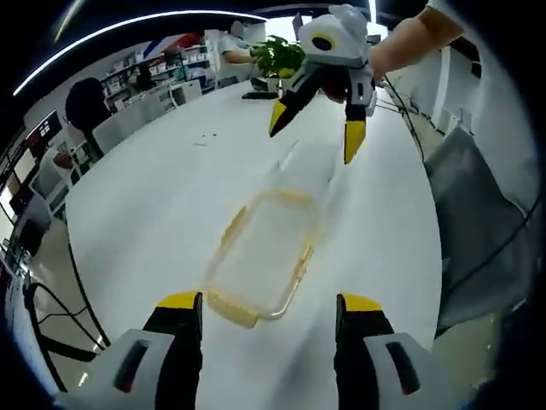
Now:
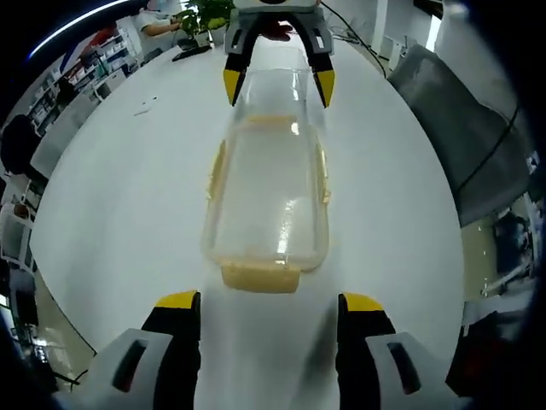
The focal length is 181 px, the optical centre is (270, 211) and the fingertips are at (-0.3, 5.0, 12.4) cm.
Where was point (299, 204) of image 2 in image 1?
[282, 273]
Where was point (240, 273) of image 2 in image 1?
[219, 301]
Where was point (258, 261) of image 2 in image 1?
[233, 298]
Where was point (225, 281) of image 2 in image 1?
[208, 302]
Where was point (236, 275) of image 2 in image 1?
[216, 301]
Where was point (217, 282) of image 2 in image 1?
[204, 301]
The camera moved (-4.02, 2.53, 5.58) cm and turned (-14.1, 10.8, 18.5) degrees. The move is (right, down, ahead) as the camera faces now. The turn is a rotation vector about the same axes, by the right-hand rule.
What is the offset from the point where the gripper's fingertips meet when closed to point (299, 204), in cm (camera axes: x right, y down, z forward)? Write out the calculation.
Match in image 1: (282, 273)
Lens distortion: small
Corrected for the turn = (282, 273) rotated by (14.1, -10.8, -18.5) degrees = (260, 226)
Disparity in x = 260 - 299 = -39 px
Pixels from centre = 260 - 270 = -10 px
Depth = (focal length * move right - pixels from centre * move ahead) / disparity = (181 * (-4.02) - (-10) * 5.58) / (-39) = (-727.62 - (-55.8)) / (-39) = -671.82 / (-39) = 17.2 cm
Right of the camera = (x - centre x) * depth / focal length = (299 - 270) * 17.2 / 181 = 2.8 cm
Down from the camera = (y - centre y) * depth / focal length = (204 - 211) * 17.2 / 181 = -0.7 cm
From the fingertips = (right, down, depth) - fingertips = (2.8, -0.7, 17.2) - (-0.3, 5.0, 12.4) = (3.1, -5.7, 4.8) cm
Would closing now pinch that exact spot? no
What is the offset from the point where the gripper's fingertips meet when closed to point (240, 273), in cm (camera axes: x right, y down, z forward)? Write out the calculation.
Match in image 1: (219, 301)
Lens distortion: large, but it mostly cancels out here
Corrected for the turn = (219, 301) rotated by (14.1, -10.8, -18.5) degrees = (211, 270)
Disparity in x = 211 - 240 = -29 px
Pixels from centre = 211 - 270 = -59 px
Depth = (focal length * move right - pixels from centre * move ahead) / disparity = (181 * (-4.02) - (-59) * 5.58) / (-29) = (-727.62 - (-329.22)) / (-29) = -398.4 / (-29) = 13.7 cm
Right of the camera ~ -2.5 cm
Down from the camera ~ 5.0 cm
From the fingertips = (right, down, depth) - fingertips = (-2.5, 5.0, 13.7) - (-0.3, 5.0, 12.4) = (-2.2, 0.0, 1.3) cm
Would closing now pinch that exact spot? maybe
